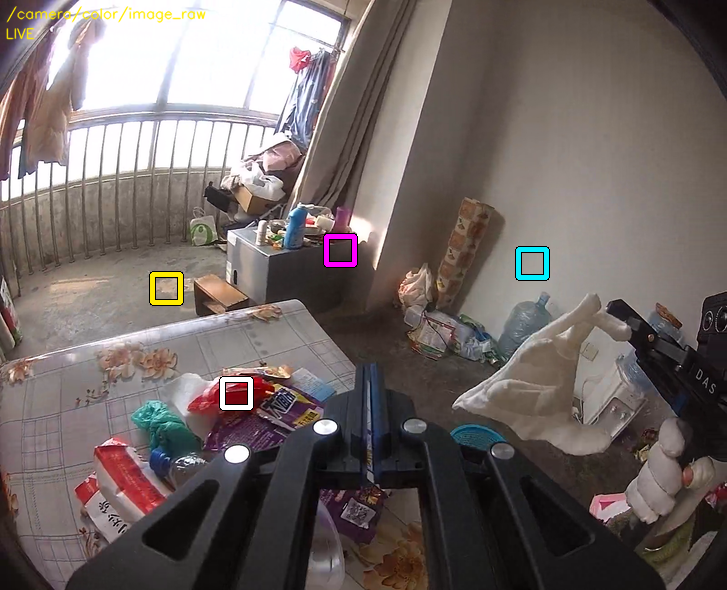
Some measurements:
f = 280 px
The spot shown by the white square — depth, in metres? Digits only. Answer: 0.27
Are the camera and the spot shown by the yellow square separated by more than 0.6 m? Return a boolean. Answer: true
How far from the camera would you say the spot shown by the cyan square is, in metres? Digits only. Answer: 1.45
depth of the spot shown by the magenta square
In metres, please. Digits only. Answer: 1.39
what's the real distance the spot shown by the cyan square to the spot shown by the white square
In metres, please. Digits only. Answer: 1.68
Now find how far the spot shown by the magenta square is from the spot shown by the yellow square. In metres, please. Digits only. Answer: 1.03
